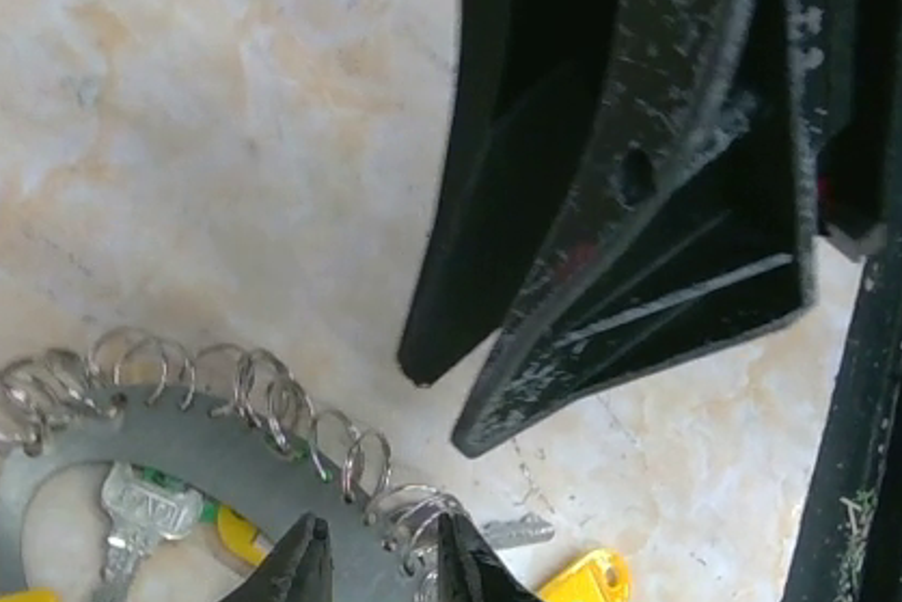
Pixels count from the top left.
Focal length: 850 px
In the camera's image, would moving the yellow-tagged key seen at (592,590) straight to the right head it toward the small key seen at (149,514)?
[A] no [B] yes
Answer: [A] no
If the yellow-tagged key seen at (592,590) is handed over to where the small key seen at (149,514) sits, which way does it travel in the image, left or right?
[A] right [B] left
Answer: [B] left
